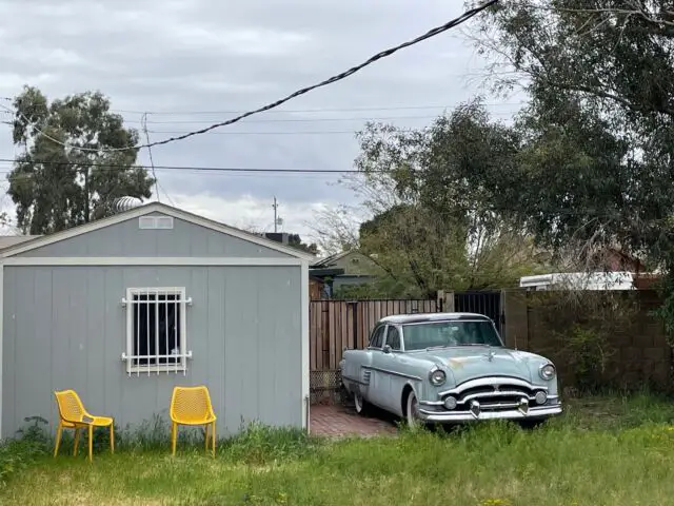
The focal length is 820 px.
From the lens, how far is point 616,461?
7.83m

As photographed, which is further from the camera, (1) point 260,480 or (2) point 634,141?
(2) point 634,141

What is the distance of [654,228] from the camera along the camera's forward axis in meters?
11.6

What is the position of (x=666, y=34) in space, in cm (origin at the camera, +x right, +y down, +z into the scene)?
(463, -307, 1152)

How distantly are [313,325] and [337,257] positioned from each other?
9.51m

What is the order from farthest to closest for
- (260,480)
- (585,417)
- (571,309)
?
(571,309), (585,417), (260,480)

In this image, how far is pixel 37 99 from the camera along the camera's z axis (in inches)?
1480

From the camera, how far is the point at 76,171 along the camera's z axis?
37.5m

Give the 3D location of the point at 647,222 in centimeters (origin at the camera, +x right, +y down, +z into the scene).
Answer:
(444, -43, 1172)

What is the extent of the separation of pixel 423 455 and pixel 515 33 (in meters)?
7.08

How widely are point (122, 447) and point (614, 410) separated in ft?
22.9

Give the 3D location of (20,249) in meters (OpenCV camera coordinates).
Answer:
(-3.62, -0.04, 9.37)

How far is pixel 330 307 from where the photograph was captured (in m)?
14.4

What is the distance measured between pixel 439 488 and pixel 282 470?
1676 millimetres

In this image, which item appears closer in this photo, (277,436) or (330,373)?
(277,436)

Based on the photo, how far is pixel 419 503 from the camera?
6.65 metres

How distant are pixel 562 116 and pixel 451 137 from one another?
1757 millimetres

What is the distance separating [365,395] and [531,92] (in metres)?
5.23

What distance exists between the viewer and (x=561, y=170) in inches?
458

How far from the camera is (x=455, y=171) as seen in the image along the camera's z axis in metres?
13.0

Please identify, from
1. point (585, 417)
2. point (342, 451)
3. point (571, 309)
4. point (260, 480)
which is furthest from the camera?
point (571, 309)

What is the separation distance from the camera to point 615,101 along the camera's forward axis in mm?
12047
